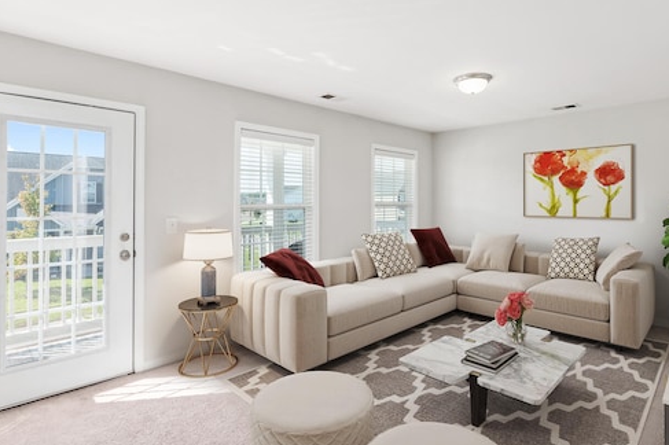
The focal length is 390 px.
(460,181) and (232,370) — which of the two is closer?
(232,370)

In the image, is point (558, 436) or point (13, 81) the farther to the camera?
point (13, 81)

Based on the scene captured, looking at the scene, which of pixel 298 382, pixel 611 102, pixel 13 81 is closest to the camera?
pixel 298 382

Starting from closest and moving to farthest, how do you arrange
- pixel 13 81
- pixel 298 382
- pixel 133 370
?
pixel 298 382, pixel 13 81, pixel 133 370

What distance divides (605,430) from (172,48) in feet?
12.3

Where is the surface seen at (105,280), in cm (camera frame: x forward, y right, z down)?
(312, -170, 42)

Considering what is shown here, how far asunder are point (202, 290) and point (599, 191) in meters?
4.35

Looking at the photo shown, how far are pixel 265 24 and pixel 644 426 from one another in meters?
3.34

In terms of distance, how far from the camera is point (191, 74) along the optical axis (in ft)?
11.2

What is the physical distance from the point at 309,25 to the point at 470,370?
2328mm

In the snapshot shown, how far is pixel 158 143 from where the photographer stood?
330 cm

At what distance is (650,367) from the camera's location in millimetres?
2944

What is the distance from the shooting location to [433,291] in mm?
4092

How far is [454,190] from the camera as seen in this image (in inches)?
225

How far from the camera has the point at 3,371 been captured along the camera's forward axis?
278 cm

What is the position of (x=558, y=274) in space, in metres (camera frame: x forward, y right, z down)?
(4.12, 2.48, 0.56)

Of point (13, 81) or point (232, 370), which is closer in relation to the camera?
point (13, 81)

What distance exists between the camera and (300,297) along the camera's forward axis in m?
2.93

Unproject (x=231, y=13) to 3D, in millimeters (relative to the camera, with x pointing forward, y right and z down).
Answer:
(2273, -597, -1238)

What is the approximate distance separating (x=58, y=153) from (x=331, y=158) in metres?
2.53

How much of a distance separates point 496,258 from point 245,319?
2985mm

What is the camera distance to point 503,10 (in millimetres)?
2072

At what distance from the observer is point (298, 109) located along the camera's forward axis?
13.8 ft
